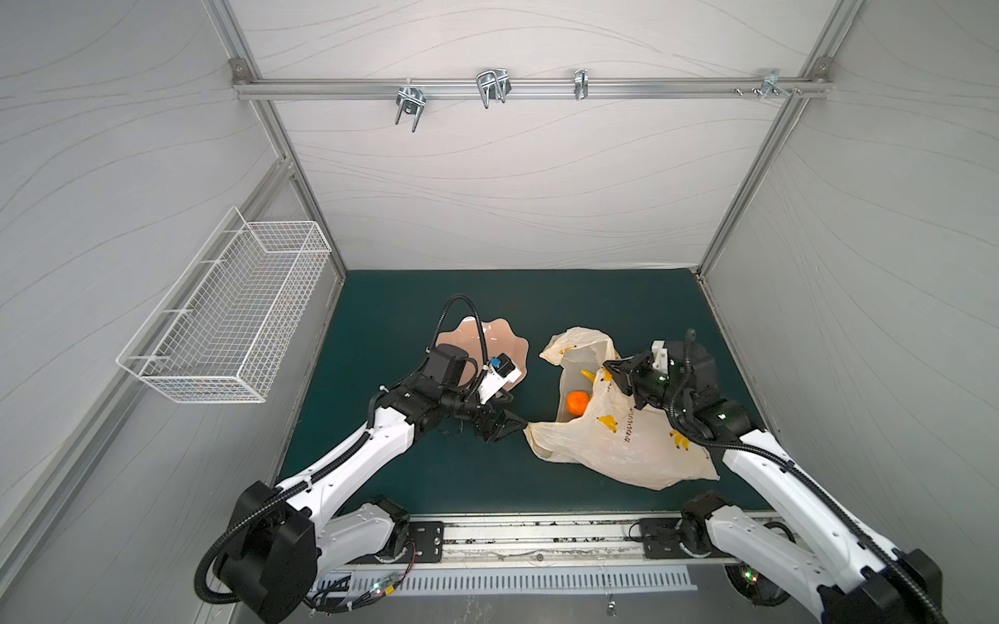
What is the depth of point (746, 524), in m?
0.602
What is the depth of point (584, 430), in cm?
72.2
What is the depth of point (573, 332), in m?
0.860
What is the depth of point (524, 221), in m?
1.135
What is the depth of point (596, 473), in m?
0.773
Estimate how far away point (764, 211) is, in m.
1.006
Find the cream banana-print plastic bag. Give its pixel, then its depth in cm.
(601, 426), 73.3 cm
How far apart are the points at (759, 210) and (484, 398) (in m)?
0.901
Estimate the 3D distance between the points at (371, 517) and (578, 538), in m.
0.415
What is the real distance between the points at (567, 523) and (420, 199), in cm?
88.2
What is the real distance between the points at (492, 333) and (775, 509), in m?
0.700
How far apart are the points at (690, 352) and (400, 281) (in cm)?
90.7
